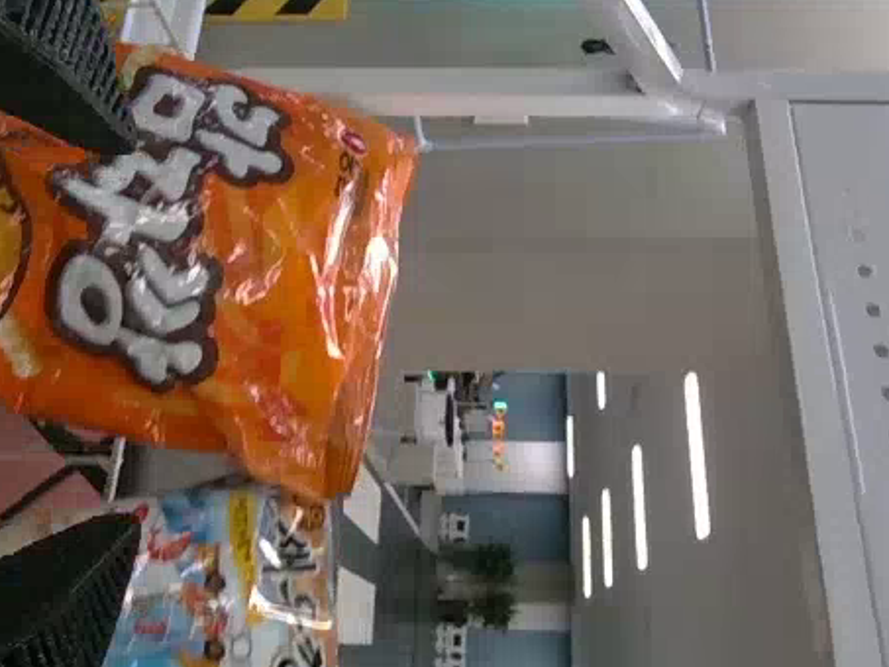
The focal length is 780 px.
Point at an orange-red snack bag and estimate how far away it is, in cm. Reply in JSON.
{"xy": [183, 291], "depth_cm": 24.3}
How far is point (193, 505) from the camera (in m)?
0.236
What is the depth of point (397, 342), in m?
2.106
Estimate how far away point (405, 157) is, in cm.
31.9
